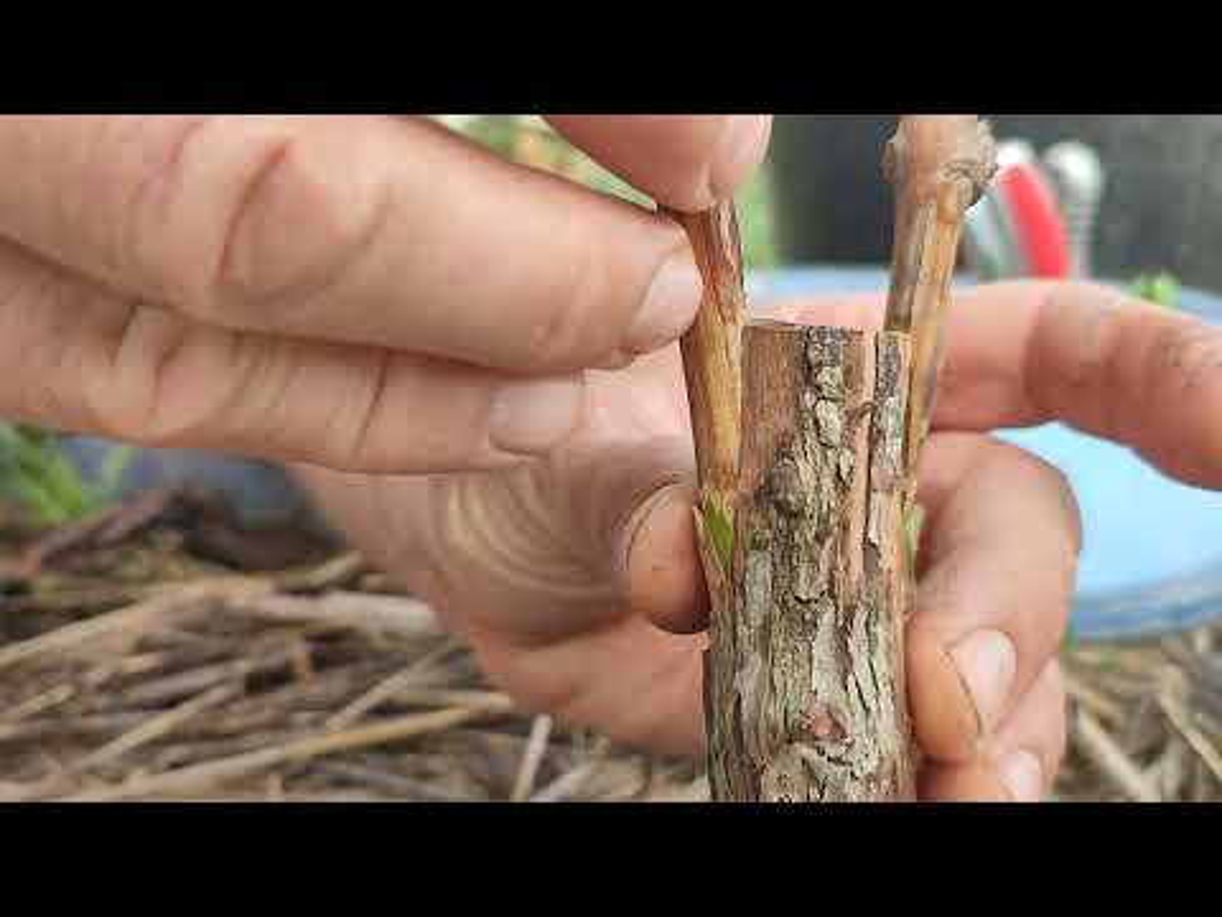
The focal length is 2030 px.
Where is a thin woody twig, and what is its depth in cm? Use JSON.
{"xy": [930, 238], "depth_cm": 25.7}
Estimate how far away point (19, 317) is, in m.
0.24
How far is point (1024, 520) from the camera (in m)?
0.29
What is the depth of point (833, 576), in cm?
24.0
